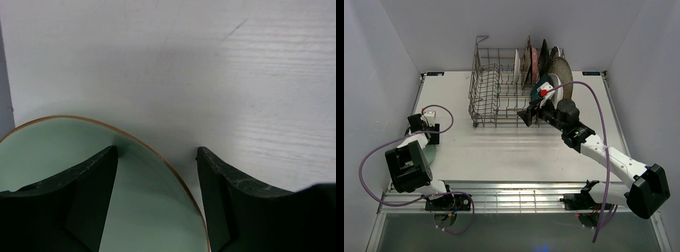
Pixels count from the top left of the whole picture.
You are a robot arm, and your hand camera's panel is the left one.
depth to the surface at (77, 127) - 16 cm.
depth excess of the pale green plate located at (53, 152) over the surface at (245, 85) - 5 cm.
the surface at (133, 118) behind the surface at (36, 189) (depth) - 8 cm.
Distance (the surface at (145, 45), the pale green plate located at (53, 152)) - 12 cm.
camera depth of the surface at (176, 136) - 15 cm.
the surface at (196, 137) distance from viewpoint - 15 cm.
